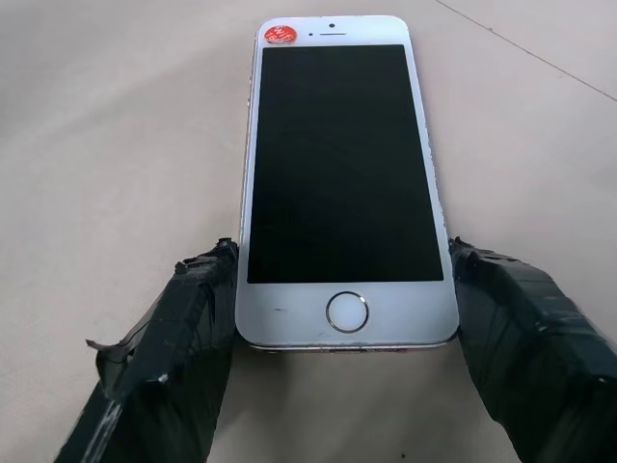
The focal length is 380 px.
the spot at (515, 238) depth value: 95mm
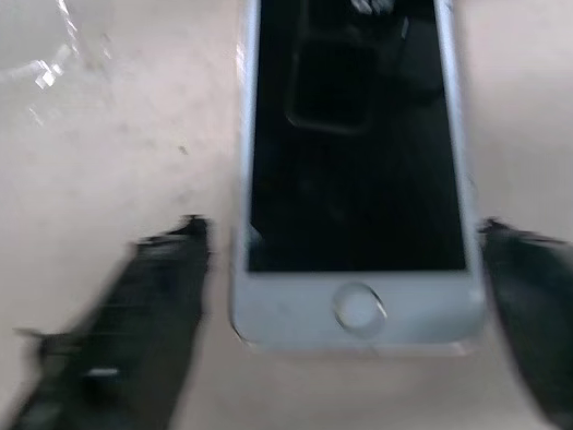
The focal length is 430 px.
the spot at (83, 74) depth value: 129mm
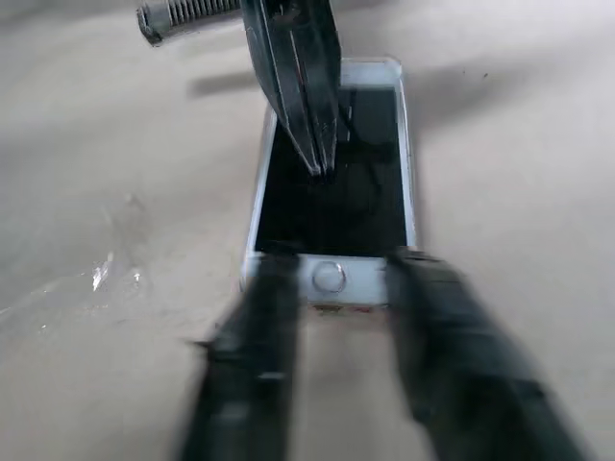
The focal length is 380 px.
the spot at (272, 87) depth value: 129mm
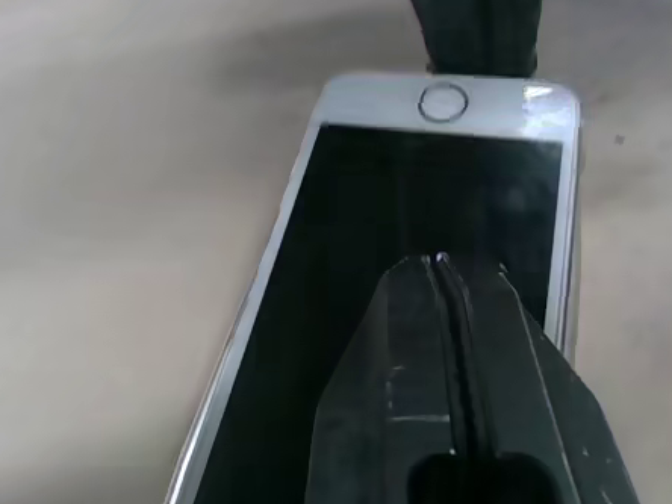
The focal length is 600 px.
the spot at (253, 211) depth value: 131mm
